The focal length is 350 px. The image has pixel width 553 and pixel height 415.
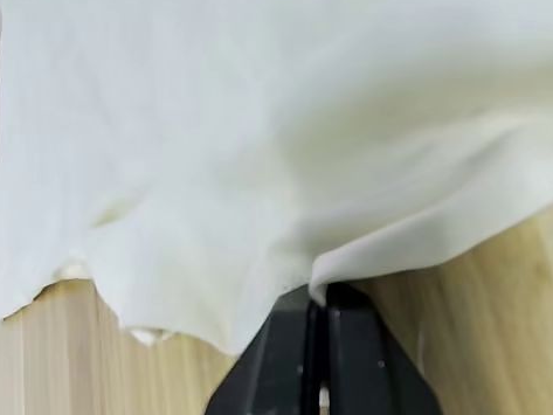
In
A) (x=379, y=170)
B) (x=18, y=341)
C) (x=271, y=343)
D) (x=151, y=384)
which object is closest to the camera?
(x=271, y=343)

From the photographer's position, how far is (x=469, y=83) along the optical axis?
80mm

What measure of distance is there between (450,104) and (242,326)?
0.277ft

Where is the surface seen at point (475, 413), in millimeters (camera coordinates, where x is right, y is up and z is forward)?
(47, -48, 74)

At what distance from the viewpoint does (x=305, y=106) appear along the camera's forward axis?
103 millimetres

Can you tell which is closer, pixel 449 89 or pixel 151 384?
pixel 449 89

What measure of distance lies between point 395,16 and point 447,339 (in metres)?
0.08

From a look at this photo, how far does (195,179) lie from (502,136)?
0.323 ft

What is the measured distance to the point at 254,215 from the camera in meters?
0.11

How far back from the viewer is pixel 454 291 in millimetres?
79

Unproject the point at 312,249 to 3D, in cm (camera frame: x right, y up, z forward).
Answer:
(1.0, -1.1, 9.3)

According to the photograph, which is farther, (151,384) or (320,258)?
(151,384)

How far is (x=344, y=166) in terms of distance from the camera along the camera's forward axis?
97 mm

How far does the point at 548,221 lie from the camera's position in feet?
0.23

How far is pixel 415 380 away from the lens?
56 millimetres

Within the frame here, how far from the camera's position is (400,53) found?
87mm

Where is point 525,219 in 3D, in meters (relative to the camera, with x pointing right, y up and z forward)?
(0.053, -0.002, 0.070)

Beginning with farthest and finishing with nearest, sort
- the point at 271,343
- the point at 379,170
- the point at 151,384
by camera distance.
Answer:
1. the point at 151,384
2. the point at 379,170
3. the point at 271,343

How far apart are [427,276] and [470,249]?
1.1 cm

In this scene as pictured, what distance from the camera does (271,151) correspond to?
0.360 feet

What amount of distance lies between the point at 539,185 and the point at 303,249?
5.7 cm

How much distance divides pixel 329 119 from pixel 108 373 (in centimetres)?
16.2
